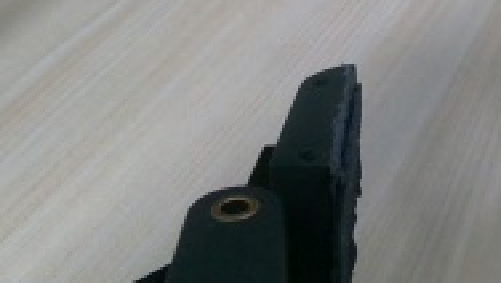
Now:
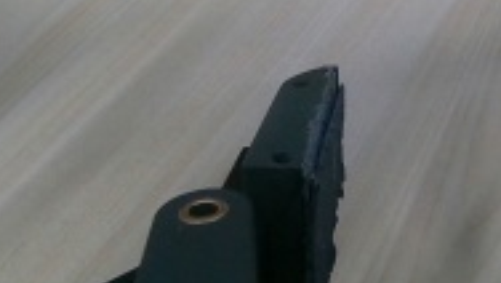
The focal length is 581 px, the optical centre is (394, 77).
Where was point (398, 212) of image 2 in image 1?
out of view
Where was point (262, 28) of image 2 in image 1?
[241, 109]
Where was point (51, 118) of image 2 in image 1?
[1, 214]
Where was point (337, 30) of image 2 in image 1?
hidden
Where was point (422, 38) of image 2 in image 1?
[414, 125]
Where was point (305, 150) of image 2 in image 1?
on the gripper
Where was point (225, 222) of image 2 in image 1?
on the gripper
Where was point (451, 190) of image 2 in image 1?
out of view
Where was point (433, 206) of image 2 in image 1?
out of view
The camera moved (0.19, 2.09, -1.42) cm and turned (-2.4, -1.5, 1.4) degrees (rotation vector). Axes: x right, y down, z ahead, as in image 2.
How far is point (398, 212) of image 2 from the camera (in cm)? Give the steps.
In image 1: out of view, so can't triangulate
Depth by eye: about 16.1 cm
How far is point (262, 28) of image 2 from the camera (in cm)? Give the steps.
In image 1: (241, 109)
Lens distortion: small
Without the rotation = (241, 109) rotated by (2.4, 1.5, -1.4) degrees = (258, 88)
Parallax in y = 88 - 28 = 60 px
Pixels from centre = 88 - 77 = 11 px
Depth = (focal length * move down - pixels from centre * move ahead) / parallax = (581 * 2.09 - 11 * (-1.42)) / 60 = (1214.29 - (-15.62)) / 60 = 1229.91 / 60 = 20.5 cm
